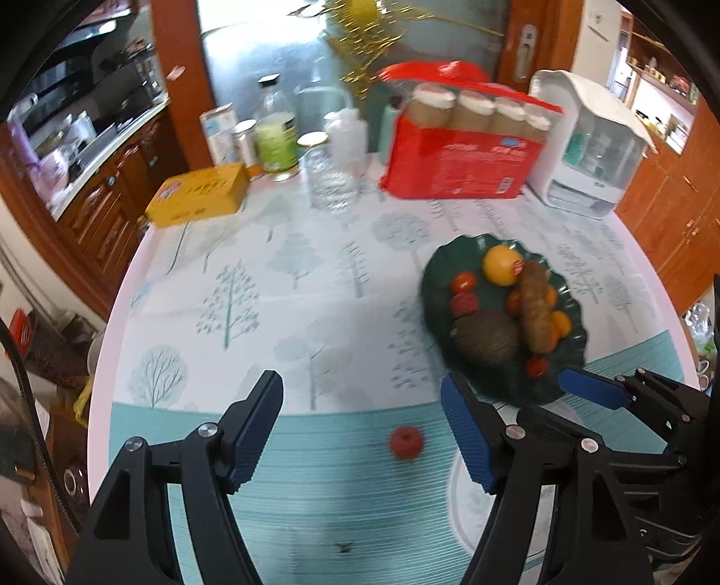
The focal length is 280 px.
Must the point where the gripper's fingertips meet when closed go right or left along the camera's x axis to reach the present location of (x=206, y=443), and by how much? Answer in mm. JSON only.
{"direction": "left", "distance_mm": 46}

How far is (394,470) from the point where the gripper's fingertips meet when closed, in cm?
16.1

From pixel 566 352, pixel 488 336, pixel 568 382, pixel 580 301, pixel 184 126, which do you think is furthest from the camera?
pixel 184 126

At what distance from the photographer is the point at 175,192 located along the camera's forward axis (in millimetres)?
392

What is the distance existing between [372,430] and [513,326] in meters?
0.175

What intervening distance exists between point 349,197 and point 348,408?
1.038 feet

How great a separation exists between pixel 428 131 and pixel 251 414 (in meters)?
0.378

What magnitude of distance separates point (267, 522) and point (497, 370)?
29.0cm

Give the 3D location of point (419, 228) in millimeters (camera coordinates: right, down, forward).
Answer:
(92, -116, 402)

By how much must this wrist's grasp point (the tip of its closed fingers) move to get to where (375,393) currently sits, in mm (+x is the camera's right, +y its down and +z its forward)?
(18, 55, 141)

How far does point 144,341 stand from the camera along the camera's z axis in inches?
11.39

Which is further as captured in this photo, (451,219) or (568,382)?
(451,219)

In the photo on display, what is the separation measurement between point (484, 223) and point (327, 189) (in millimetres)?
264

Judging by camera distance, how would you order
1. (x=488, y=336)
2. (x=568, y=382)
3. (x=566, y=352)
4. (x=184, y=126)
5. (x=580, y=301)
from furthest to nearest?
(x=184, y=126)
(x=580, y=301)
(x=566, y=352)
(x=488, y=336)
(x=568, y=382)

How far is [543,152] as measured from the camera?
401 mm

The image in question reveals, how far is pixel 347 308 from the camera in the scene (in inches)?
12.74

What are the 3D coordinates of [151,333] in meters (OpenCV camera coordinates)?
(-0.278, 0.039, 0.296)

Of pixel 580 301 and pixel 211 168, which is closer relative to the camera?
pixel 580 301

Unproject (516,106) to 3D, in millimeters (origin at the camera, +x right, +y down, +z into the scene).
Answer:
(249, -312, 297)

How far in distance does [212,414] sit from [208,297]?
0.507 feet

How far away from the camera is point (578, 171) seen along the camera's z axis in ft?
1.184

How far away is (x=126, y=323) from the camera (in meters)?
0.301

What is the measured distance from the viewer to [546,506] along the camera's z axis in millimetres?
190

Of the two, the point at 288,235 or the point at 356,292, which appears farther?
the point at 288,235

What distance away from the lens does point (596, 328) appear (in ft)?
1.020

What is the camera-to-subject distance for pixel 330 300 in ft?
1.080

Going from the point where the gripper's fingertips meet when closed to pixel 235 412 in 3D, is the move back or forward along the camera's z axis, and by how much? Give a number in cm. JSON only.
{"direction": "back", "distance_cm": 4.6}
